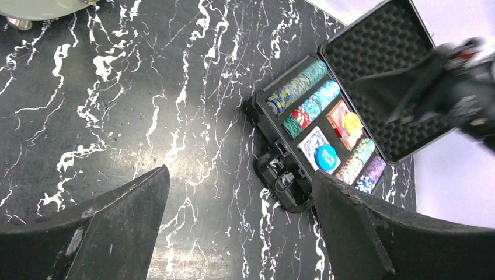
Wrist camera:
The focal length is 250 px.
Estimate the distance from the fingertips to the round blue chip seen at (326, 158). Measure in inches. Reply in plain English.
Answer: Straight-line range from the fingertips to the round blue chip seen at (326, 158): 14.0 inches.
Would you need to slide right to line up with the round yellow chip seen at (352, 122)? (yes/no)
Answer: Yes
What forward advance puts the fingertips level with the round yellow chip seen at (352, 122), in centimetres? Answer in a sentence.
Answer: Looking down the gripper's axis, the fingertips are behind the round yellow chip seen at (352, 122) by 28.4 centimetres.
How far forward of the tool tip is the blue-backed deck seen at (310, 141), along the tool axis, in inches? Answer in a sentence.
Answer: Looking down the gripper's axis, the fingertips are behind the blue-backed deck seen at (310, 141) by 8.8 inches.
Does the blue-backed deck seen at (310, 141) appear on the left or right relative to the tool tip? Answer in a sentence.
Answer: The blue-backed deck seen at (310, 141) lies to the gripper's right.
